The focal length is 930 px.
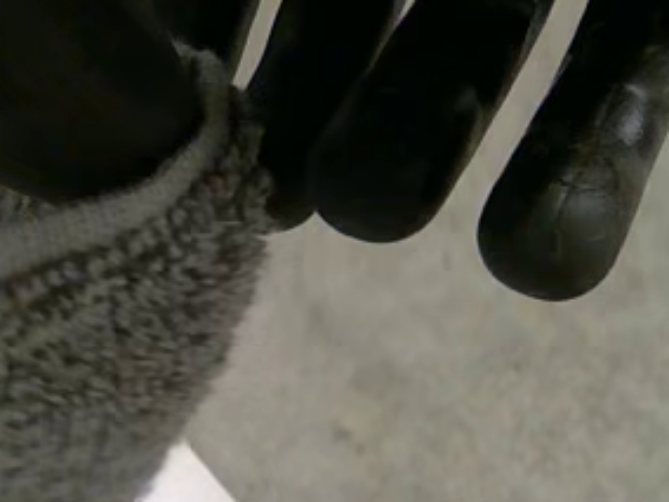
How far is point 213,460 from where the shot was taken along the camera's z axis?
760 millimetres

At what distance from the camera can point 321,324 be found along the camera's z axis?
73.7cm

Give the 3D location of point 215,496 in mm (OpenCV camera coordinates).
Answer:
(-96, 199, 738)

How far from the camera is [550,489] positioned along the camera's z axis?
2.347 ft

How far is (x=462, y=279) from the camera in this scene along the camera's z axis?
0.716 m

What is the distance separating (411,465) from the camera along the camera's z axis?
733 millimetres

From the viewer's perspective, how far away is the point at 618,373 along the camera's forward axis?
70.0 centimetres

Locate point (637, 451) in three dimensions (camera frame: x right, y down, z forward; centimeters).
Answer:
(22.4, 15.0, 70.2)

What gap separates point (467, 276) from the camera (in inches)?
28.15

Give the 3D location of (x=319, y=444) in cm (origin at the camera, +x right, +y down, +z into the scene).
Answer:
(-1.3, 15.6, 74.5)

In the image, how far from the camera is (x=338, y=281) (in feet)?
2.402

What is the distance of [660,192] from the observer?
0.686 meters

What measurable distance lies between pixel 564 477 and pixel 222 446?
0.889ft
